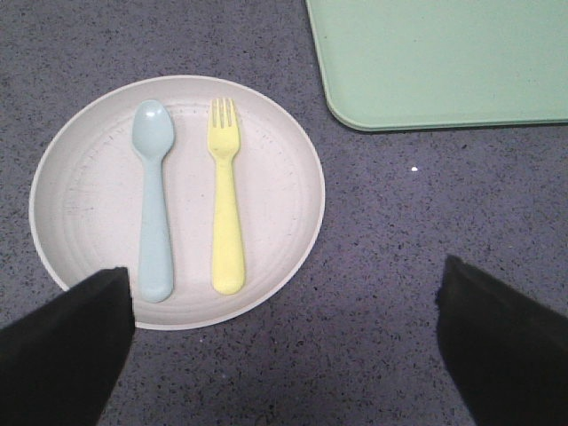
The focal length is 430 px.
(1) How far does pixel (x=380, y=348) lie from the point of view of this shot? Round it.
Solution: 0.29 m
(2) How far does pixel (x=354, y=207) lie from the point of view of this shot? Round it.
Solution: 0.34 m
(3) How far does pixel (x=38, y=110) lie from the point of view of this shot? Round it.
Solution: 0.36 m
(4) How far does pixel (x=157, y=168) lie from the point of view of this shot? Round it.
Solution: 0.33 m
(5) How far does pixel (x=191, y=19) lie from the point of view of this shot? Round it.
Solution: 0.42 m
(6) How far does pixel (x=302, y=333) lie from the point of view of this shot? Round it.
Solution: 0.29 m
(7) Check whether the distance from the camera to pixel (x=167, y=337) exceeds 0.5 m. (yes/no)
Solution: No
